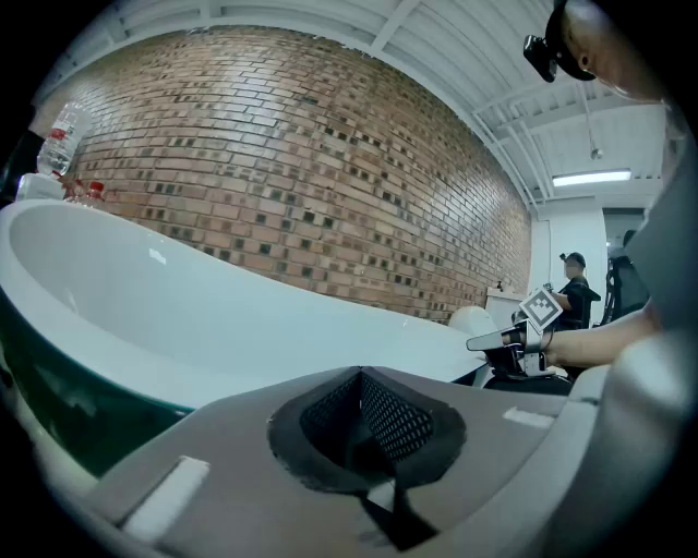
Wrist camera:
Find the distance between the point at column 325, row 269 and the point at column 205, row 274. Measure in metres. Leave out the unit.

0.490

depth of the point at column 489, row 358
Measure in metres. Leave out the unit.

0.260

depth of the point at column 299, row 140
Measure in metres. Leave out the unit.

0.623

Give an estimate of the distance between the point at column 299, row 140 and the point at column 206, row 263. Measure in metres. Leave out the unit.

0.682

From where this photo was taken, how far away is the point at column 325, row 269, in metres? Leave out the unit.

0.741

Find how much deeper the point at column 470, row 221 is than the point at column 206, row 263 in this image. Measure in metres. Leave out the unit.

0.604

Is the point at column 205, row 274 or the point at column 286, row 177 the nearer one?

point at column 205, row 274

